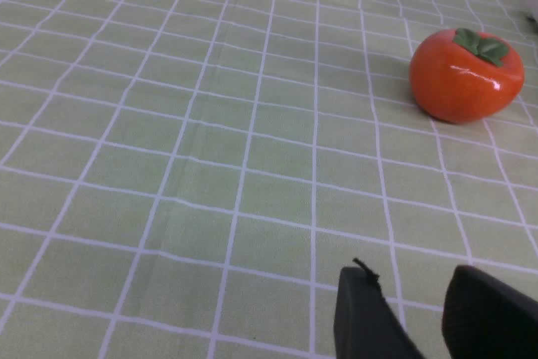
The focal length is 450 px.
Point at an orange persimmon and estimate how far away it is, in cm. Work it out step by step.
Pixel: (466, 75)
Edges: (455, 124), (477, 31)
Apparent span = √((477 - 455)² + (124 - 31)²) = 96 px
Actual span ≈ 7.4 cm
Distance from the camera = focal length · actual span / apparent span = 450 · 7.4 / 96 = 34.7 cm
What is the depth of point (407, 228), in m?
0.272
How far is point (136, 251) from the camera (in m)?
0.229
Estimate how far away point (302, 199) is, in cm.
27.5
